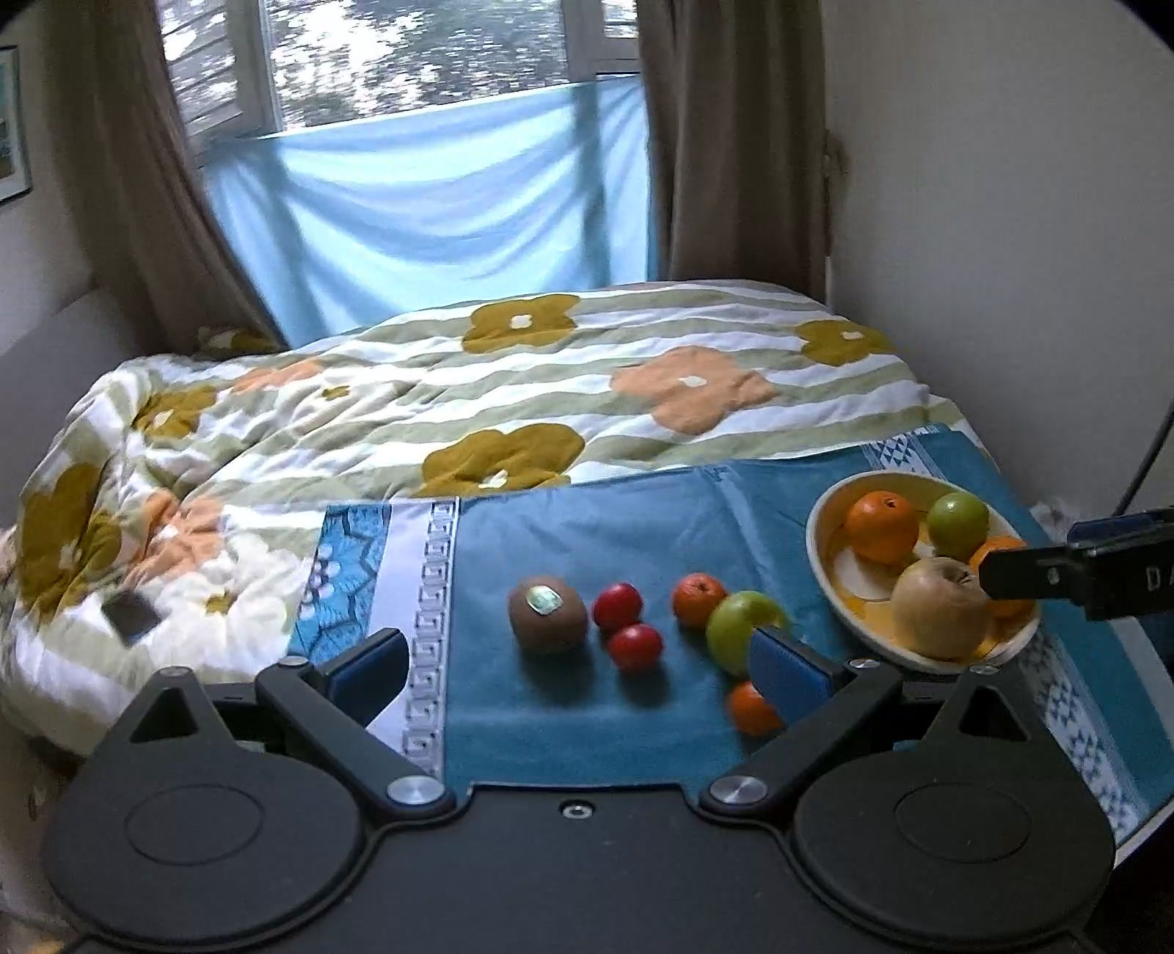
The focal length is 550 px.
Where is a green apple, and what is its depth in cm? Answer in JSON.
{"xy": [738, 624], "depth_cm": 30.4}
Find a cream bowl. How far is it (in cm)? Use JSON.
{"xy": [817, 530], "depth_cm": 37.2}
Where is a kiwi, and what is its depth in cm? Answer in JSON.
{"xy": [547, 613], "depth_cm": 33.6}
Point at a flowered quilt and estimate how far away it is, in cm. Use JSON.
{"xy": [514, 381], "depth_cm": 101.5}
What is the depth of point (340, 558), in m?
0.432
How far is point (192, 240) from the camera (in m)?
1.163
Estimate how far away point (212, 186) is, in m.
1.154
